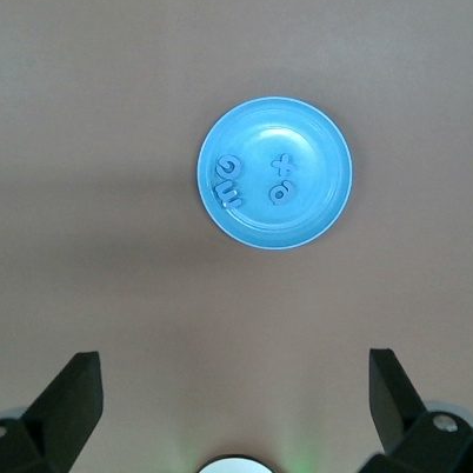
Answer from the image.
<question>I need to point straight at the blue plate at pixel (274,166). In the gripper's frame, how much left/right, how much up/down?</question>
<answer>Move 28 millimetres to the right and 43 millimetres up.</answer>
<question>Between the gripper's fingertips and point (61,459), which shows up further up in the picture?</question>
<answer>In the picture, the gripper's fingertips appear further up.</answer>
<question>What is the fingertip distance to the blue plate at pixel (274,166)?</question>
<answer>448 millimetres from the fingertips.</answer>
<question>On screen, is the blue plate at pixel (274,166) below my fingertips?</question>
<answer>No.</answer>
